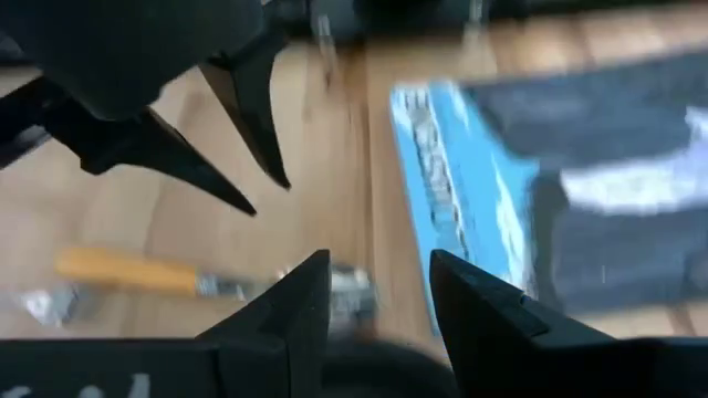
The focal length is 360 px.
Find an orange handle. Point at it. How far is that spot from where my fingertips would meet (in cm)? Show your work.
Where the fingertips would meet: pixel (385, 261), depth ≈ 10.9 cm
Orange handle: pixel (90, 264), depth ≈ 21.1 cm
Forward = object depth - fingertip depth = 21.1 - 10.9 = 10.2 cm
Right of the fingertips ≈ -16.6 cm
Down from the fingertips ≈ 2.0 cm
Straight-line distance = √(forward² + right² + down²) = √(10.2² + (-16.6)² + 2.0²) = 19.6 cm
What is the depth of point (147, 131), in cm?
12.7
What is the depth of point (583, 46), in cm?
25.0
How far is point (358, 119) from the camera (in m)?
0.242
